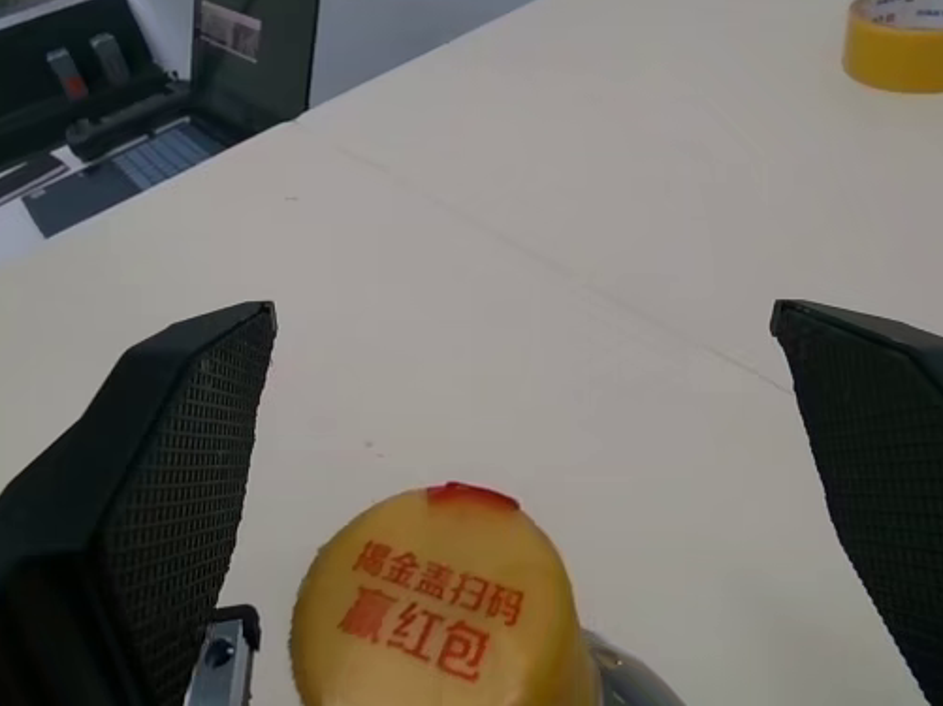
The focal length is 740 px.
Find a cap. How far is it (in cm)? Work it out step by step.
Position in the image: (443, 607)
Edges: (298, 593), (573, 593)
Span in the image = 573 − 298 = 275 px
Physical span ≈ 3.4 cm
Distance from the camera = focal length × physical span ÷ span in the image = 740 × 3.4 ÷ 275 = 9.1 cm
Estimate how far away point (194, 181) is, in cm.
61.6
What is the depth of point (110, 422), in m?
0.067
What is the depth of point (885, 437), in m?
0.077
